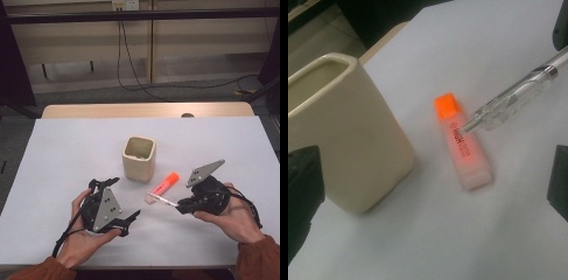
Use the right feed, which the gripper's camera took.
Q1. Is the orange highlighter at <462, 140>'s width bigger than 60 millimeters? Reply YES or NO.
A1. NO

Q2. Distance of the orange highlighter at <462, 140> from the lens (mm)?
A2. approximately 210 millimeters

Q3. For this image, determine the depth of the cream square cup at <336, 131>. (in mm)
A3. approximately 168 millimeters

